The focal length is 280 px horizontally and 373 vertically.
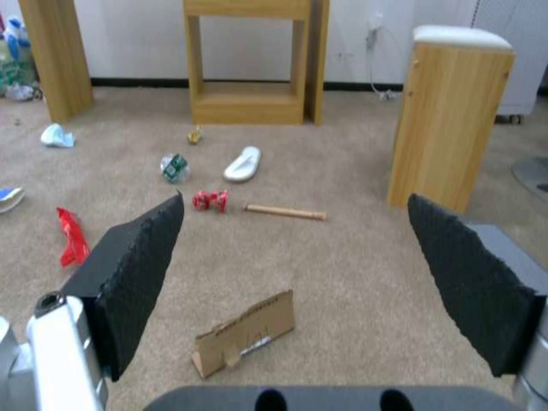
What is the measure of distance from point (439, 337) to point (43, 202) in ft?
3.787

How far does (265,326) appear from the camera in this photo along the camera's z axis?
0.545m

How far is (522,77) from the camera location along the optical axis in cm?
150.3

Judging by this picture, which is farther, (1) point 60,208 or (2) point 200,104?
(2) point 200,104

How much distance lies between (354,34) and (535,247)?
1.521 meters

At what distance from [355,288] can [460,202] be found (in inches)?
17.83

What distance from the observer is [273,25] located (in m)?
1.879

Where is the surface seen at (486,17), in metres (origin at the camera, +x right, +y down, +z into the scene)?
(1.057, -0.700, 1.350)

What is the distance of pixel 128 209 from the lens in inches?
34.14

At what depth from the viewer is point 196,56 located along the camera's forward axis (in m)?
1.458

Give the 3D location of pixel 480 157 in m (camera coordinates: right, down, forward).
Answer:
(0.597, -0.104, 0.782)

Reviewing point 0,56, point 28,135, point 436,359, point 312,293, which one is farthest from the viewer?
point 0,56

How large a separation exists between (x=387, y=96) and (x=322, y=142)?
93.1 centimetres

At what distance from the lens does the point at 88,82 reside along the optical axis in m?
1.630

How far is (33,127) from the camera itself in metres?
1.321

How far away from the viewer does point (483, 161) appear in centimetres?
122.6

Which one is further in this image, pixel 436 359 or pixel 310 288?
pixel 310 288

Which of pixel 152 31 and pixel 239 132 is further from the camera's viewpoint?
pixel 152 31

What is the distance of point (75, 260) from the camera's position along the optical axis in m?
0.663

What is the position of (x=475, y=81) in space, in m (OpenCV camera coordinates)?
(0.543, -0.249, 0.731)

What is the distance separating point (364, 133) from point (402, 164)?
0.590 m

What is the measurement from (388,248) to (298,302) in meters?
0.319

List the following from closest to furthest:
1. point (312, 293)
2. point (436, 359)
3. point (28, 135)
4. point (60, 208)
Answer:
point (436, 359) < point (312, 293) < point (60, 208) < point (28, 135)
